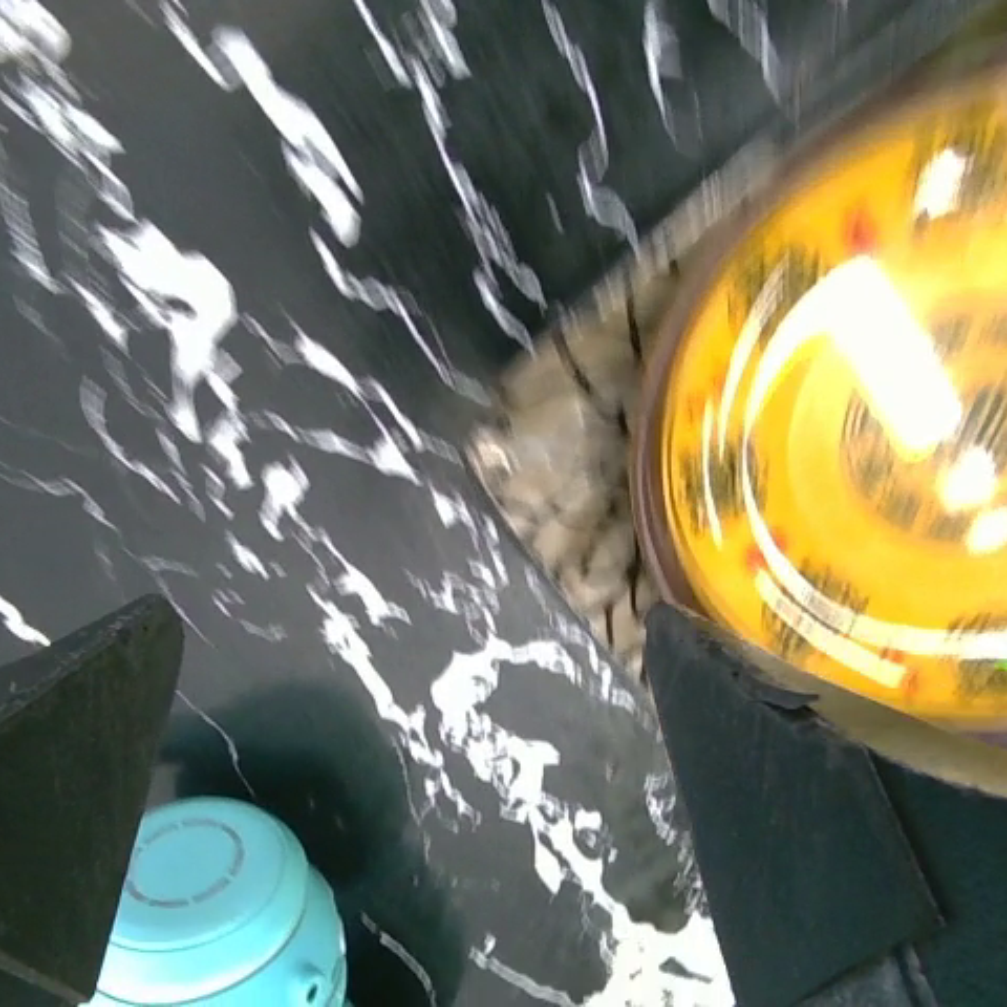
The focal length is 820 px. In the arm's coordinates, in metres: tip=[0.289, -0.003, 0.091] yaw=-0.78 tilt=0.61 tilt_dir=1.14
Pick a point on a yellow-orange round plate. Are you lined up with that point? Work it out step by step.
Yellow-orange round plate: pixel (886, 420)
Where the gripper would land, going straight down: (487, 501)
Gap right in the picture ≈ 0.091 m
Gap up in the picture ≈ 0.030 m
Picture right, in the arm's axes = (cos(yaw), sin(yaw)) = (cos(-0.78), sin(-0.78)) = (0.711, -0.703)
Picture up, in the arm's axes = (-sin(yaw), cos(yaw)) = (0.703, 0.711)
Move = gap right * picture right + gap up * picture up = 0.091 * (0.711, -0.703) + 0.030 * (0.703, 0.711) = (0.086, -0.043) m
Target = tip + move = (0.289, -0.003) + (0.086, -0.043) = (0.375, -0.046) m
Distance to move = sqrt(0.086^2 + (-0.043)^2) = 0.096 m
Lined up (within 0.02 m)? 0.096 >= 0.02, so no
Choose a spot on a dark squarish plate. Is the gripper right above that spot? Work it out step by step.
Dark squarish plate: pixel (573, 473)
Where the gripper would land, going straight down: (487, 501)
Gap right in the picture ≈ 0.023 m
Gap up in the picture ≈ 0.015 m
Picture right, in the arm's axes = (cos(yaw), sin(yaw)) = (cos(-0.78), sin(-0.78)) = (0.711, -0.703)
Picture up, in the arm's axes = (-sin(yaw), cos(yaw)) = (0.703, 0.711)
Move = gap right * picture right + gap up * picture up = 0.023 * (0.711, -0.703) + 0.015 * (0.703, 0.711) = (0.027, -0.006) m
Target = tip + move = (0.289, -0.003) + (0.027, -0.006) = (0.316, -0.009) m
Distance to move = sqrt(0.027^2 + (-0.006)^2) = 0.028 m
Lined up (within 0.02 m)? 0.028 >= 0.02, so no
